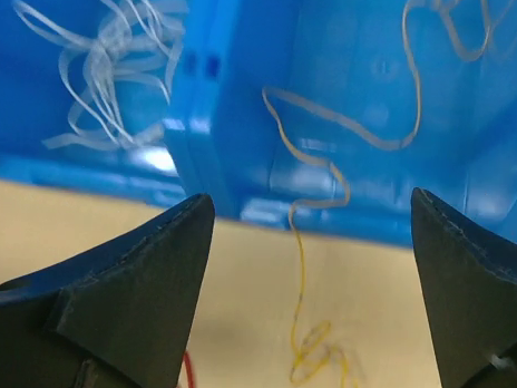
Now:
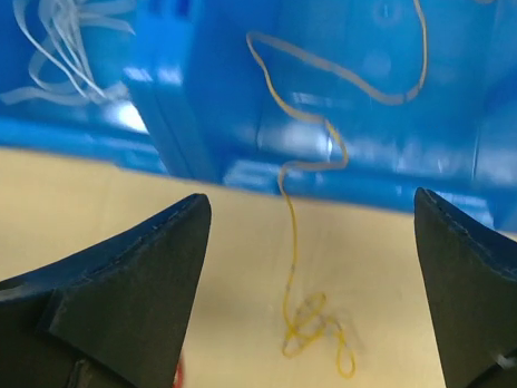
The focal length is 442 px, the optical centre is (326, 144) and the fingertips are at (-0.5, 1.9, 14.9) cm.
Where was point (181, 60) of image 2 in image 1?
[210, 112]
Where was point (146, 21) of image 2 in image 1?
[182, 81]
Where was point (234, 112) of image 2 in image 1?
[251, 155]
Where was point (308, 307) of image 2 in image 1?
[314, 335]
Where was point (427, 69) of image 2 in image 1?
[420, 119]
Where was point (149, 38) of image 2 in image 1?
[185, 94]
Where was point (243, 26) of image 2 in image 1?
[260, 82]
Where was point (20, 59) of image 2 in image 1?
[60, 110]
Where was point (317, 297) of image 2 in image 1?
[323, 325]
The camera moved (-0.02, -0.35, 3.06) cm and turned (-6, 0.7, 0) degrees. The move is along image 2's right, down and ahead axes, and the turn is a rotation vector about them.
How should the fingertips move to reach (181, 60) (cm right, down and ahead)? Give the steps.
In image 1: (210, 112)
Lens distortion: small
Without the rotation = (210, 112) rotated by (6, -0.7, 0) degrees = (203, 65)
Shift in x = 203 - 181 = 22 px
Pixels from centre = 203 - 326 = -123 px
Depth = (focal length × move right - pixels from centre × move ahead) / shift = (442 × (-0.02) - (-123) × 3.06) / 22 = (-8.84 - (-376.38)) / 22 = 367.54 / 22 = 16.7 cm
Right of the camera = (x - centre x) × depth / focal length = (181 - 326) × 16.7 / 442 = -5.5 cm
Down from the camera = (y - centre y) × depth / focal length = (60 - 144) × 16.7 / 442 = -3.2 cm
From the fingertips = (right, down, depth) - fingertips = (-5.5, -3.2, 16.7) - (-0.5, 1.9, 14.9) = (-5.0, -5.1, 1.8) cm
Between the fingers? no
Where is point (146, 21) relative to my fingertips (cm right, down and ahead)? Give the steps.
In image 1: (182, 81)
Lens distortion: small
Without the rotation = (182, 81) rotated by (6, -0.7, 0) degrees = (173, 33)
Shift in x = 173 - 146 = 27 px
Pixels from centre = 173 - 326 = -153 px
Depth = (focal length × move right - pixels from centre × move ahead) / shift = (442 × (-0.02) - (-153) × 3.06) / 27 = (-8.84 - (-468.18)) / 27 = 459.34 / 27 = 17.0 cm
Right of the camera = (x - centre x) × depth / focal length = (146 - 326) × 17.0 / 442 = -6.9 cm
Down from the camera = (y - centre y) × depth / focal length = (21 - 144) × 17.0 / 442 = -4.7 cm
From the fingertips = (right, down, depth) - fingertips = (-6.9, -4.7, 17.0) - (-0.5, 1.9, 14.9) = (-6.4, -6.6, 2.1) cm
Between the fingers? no
